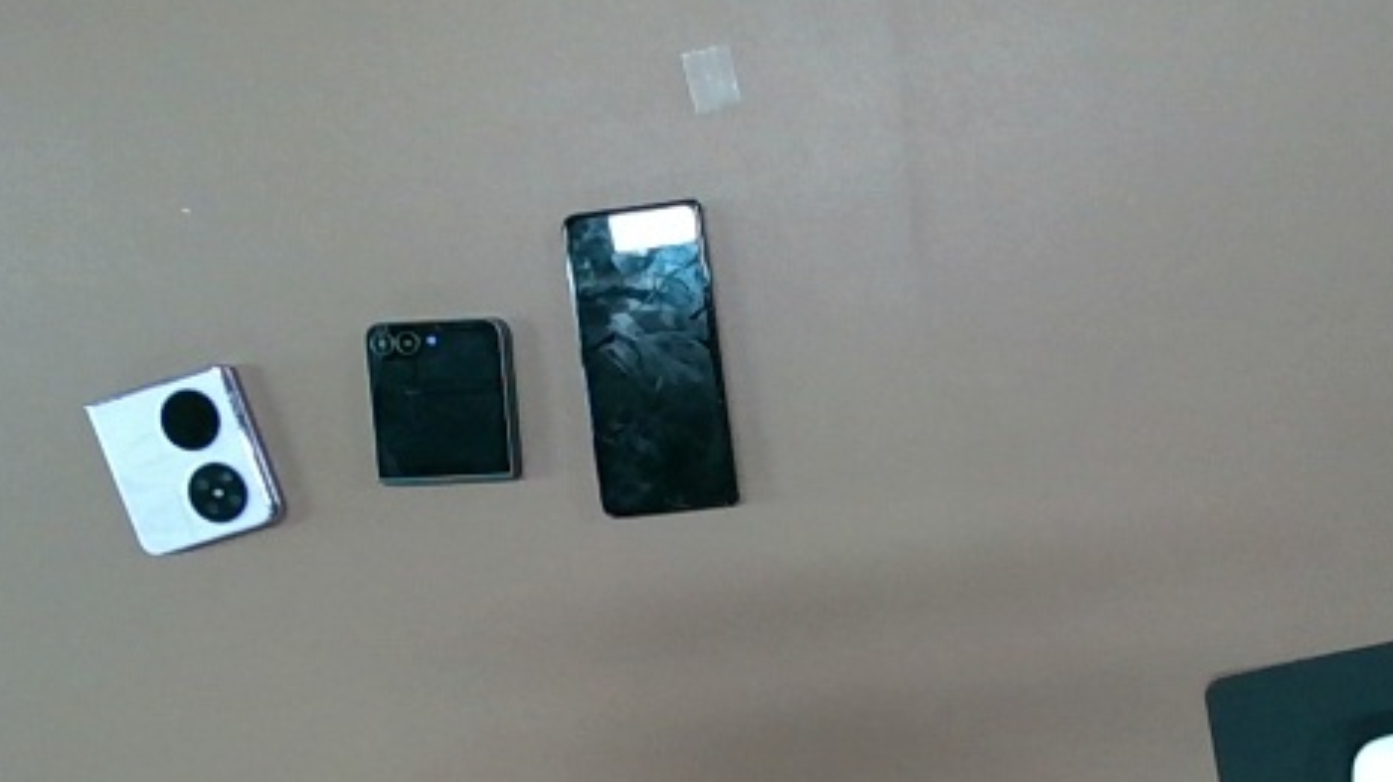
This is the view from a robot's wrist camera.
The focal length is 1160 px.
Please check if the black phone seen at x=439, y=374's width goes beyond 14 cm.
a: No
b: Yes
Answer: a: No
